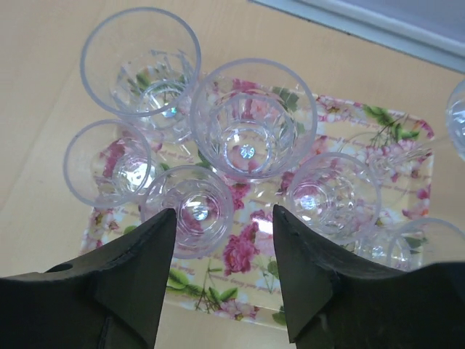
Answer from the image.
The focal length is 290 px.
(1) Approach-axis distance from fingertips to the flowered tray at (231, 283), please.
Solution: 1.0cm
(2) How far across, left or right, is the flowered tray from the jaws?
Solution: right 0.3cm
